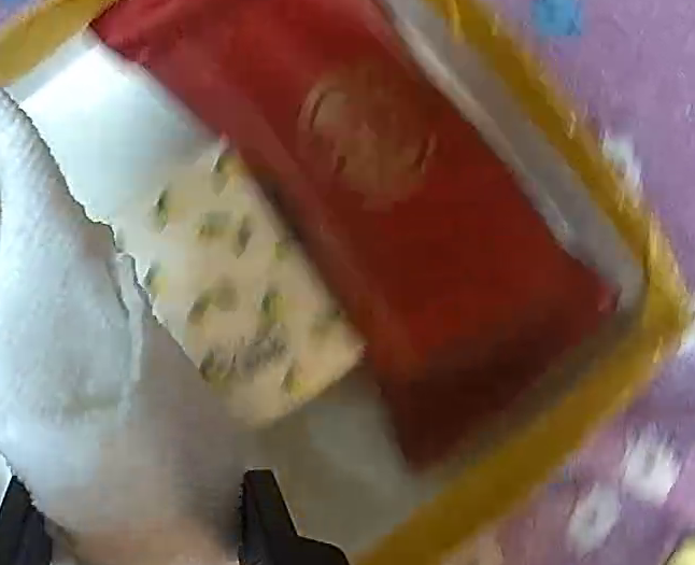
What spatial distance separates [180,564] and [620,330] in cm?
14.3

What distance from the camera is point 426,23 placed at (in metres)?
0.189

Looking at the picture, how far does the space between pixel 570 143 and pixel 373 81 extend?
5.8cm

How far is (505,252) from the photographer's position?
186mm

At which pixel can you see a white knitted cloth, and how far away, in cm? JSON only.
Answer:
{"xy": [24, 287], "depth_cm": 8.0}

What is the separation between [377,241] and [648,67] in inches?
5.26

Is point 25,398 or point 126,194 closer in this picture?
point 25,398

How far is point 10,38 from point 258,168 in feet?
0.280

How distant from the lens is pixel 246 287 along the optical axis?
17.6 cm

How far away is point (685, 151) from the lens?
217 mm

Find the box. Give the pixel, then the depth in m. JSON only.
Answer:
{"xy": [663, 313], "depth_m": 0.171}

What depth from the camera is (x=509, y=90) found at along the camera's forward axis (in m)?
0.184

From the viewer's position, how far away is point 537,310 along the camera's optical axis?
0.615 feet

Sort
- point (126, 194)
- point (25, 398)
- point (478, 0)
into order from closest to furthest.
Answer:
point (25, 398)
point (478, 0)
point (126, 194)

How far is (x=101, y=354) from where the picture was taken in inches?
3.37

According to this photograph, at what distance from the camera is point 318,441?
19.5cm

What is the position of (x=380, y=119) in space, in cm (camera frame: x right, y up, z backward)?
(1.1, 4.5, -18.3)

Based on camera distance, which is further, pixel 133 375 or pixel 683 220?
pixel 683 220

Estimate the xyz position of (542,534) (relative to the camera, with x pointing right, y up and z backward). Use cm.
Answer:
(6.8, -7.8, -19.9)
